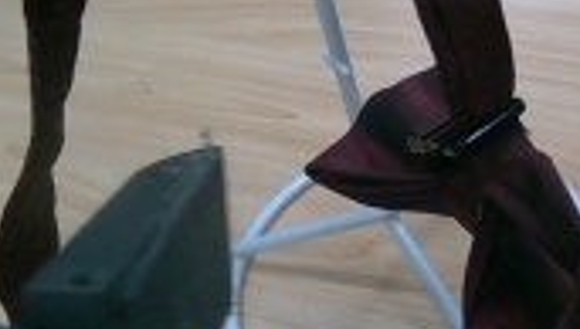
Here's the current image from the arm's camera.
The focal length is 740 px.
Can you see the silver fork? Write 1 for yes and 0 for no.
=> 0
